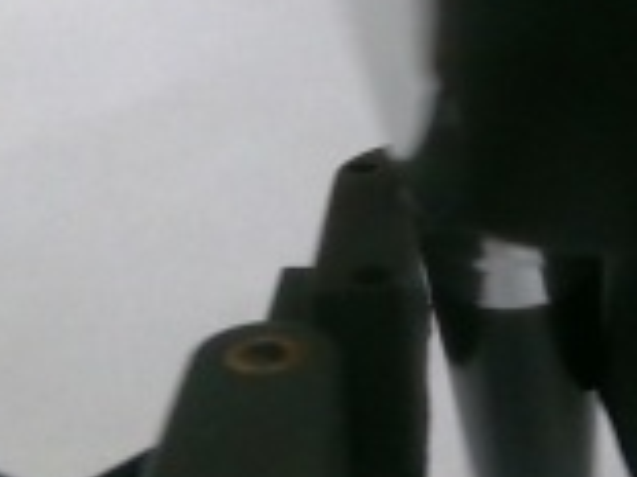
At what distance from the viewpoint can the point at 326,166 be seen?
10.47 inches

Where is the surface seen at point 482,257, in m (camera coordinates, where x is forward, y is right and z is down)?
(0.092, 0.017, 0.002)

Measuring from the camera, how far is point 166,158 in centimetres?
24.8

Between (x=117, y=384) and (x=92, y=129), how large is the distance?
0.261ft

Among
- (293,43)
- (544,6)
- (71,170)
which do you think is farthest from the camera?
(293,43)

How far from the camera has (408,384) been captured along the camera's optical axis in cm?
8.5

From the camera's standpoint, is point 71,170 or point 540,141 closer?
point 540,141

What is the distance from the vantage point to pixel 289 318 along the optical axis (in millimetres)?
92

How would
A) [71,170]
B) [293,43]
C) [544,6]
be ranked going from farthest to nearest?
[293,43] > [71,170] > [544,6]

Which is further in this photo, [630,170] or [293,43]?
[293,43]

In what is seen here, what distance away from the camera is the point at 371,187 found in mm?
104

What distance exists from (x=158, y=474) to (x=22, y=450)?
0.411ft

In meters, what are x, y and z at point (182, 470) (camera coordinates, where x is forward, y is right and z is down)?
(0.065, -0.009, 0.017)

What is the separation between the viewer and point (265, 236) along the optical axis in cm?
23.9

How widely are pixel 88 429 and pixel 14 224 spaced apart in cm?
5.6

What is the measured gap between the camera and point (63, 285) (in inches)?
8.23

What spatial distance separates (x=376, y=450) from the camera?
8.7 centimetres

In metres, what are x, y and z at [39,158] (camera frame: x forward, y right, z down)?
(0.233, -0.067, -0.019)

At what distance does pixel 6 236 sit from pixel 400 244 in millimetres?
145

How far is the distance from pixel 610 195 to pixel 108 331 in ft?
0.54

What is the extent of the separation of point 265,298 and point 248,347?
0.14 metres

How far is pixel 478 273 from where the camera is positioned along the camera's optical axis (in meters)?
0.09
